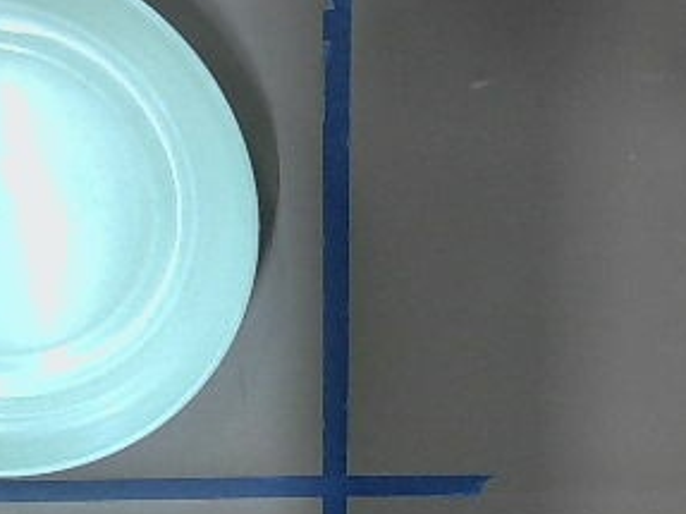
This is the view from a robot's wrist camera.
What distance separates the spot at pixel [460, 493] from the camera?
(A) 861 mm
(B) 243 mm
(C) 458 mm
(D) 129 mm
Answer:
(C)
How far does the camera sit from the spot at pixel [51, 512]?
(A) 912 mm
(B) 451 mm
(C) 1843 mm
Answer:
(B)
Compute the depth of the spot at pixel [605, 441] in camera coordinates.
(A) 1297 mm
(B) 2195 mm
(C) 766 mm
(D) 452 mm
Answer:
(D)
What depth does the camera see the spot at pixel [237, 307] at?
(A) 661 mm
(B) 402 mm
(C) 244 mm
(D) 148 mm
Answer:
(B)
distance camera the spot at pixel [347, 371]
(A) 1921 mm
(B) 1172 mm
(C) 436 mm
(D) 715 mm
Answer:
(C)
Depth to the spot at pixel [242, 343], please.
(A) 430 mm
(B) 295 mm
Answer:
(A)
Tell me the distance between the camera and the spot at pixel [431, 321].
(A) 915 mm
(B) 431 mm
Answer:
(B)
